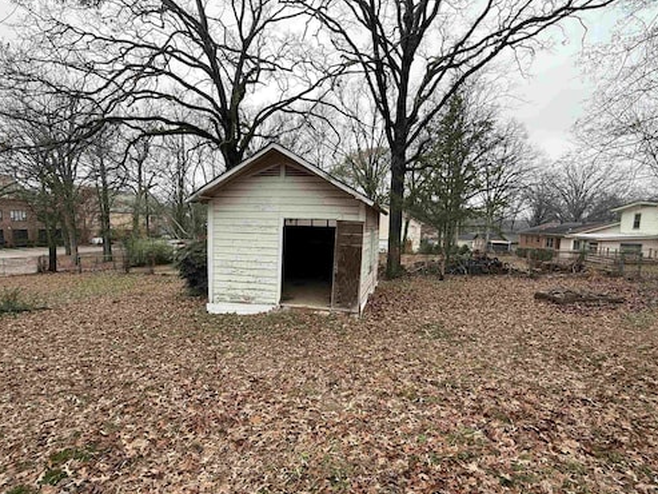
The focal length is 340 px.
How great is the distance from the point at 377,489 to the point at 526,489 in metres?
1.37

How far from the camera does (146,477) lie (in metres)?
3.50

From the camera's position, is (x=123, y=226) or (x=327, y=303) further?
(x=123, y=226)

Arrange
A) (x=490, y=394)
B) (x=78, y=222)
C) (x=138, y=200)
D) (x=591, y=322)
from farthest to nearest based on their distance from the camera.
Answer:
(x=78, y=222)
(x=138, y=200)
(x=591, y=322)
(x=490, y=394)

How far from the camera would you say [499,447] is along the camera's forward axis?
372 cm

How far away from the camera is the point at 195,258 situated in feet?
38.3

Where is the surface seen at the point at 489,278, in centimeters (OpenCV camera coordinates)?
(784, 156, 1692)

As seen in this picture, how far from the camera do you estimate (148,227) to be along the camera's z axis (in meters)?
26.1

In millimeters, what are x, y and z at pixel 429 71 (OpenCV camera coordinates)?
(4306, -7544, 15227)

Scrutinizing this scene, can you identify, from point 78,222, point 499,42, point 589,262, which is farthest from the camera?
point 78,222

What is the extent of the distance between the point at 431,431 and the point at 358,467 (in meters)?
1.11

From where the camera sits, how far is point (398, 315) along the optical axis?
9.43 m

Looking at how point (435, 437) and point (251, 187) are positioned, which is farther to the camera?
point (251, 187)

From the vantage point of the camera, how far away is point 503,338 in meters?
7.39

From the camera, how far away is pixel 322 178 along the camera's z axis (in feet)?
27.9

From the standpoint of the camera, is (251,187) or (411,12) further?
(411,12)

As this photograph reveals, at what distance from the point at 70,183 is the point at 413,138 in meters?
21.1

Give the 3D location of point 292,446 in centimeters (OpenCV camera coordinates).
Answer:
(-42, 231, 389)

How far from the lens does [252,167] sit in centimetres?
886

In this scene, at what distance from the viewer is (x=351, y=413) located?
4543mm

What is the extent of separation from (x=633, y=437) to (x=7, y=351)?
10.4 meters

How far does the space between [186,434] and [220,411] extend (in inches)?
22.0

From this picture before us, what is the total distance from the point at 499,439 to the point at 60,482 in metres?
4.76
